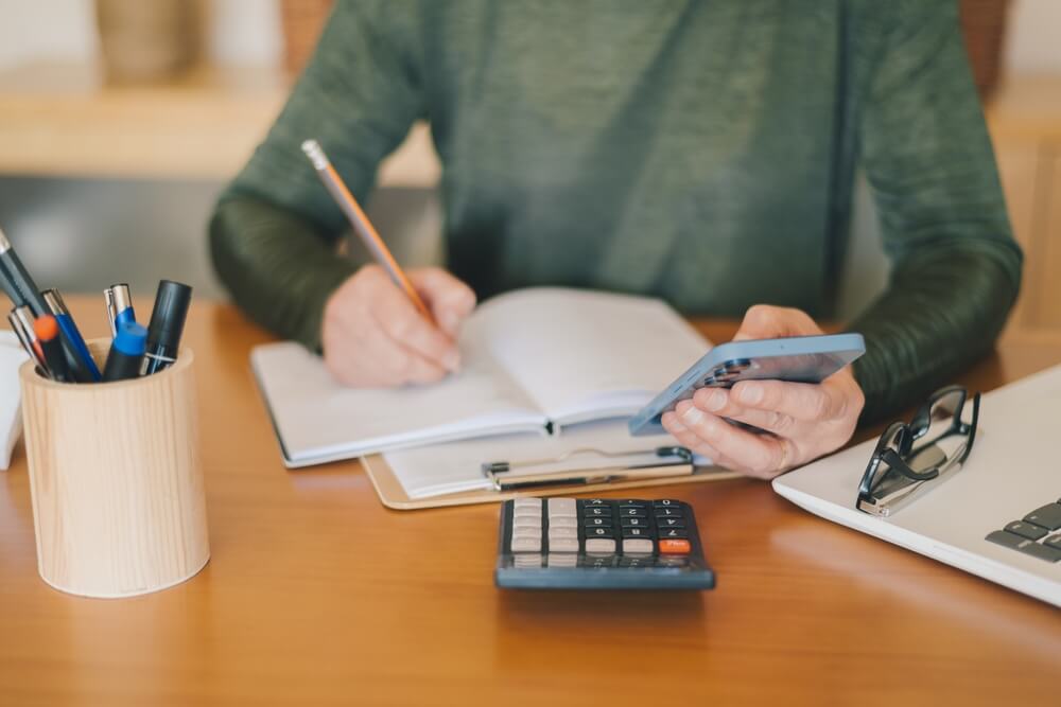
Question: What distance is the open notebook at column 492, row 381 from the camera at? Give it in cm. Number only.
Answer: 113.7

Question: what's the real distance the calculator at column 601, row 545 to the open notebook at column 492, row 381
Give it in cm. Number only.
Answer: 25.7

Question: Quick one: the clipboard at column 469, row 498 nearer the lens than the surface at column 891, row 138? Yes or no?
Answer: yes

Question: Need the closer of the calculator at column 601, row 545 and the surface at column 349, row 327 to the camera.
Answer: calculator at column 601, row 545

Question: Which is further off, the smartphone at column 752, row 368 or the surface at column 914, row 56?
Answer: surface at column 914, row 56

Question: Are the camera and the surface at column 988, row 542 separated by more than 60 cm? Yes or no?
Answer: yes

Question: What's the as-the-crow-flies distance from the clipboard at column 469, row 498 to the smartphone at column 752, row 368? Give it in cm. Number only.
Answer: 18.2

Question: Find the distance between the surface at column 914, row 56 and the surface at column 988, row 542. Give it in cm. Number only.
Answer: 57.8

